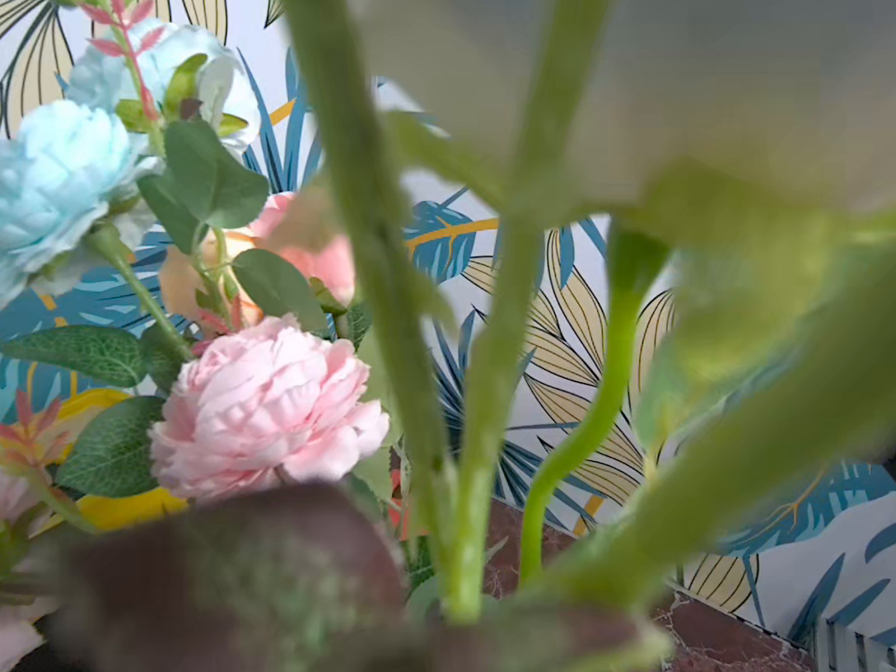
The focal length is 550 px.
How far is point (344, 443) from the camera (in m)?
0.19
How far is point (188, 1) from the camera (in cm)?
59.1
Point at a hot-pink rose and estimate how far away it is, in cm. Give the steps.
Location: (272, 417)
Edge pixels: (164, 419), (364, 389)
Apparent size = √((364 - 164)² + (419 - 389)²) = 202 px
Real size ≈ 6.6 cm
Depth = focal length × real size / apparent size = 550 × 6.6 / 202 = 18.0 cm
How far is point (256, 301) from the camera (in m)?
0.21
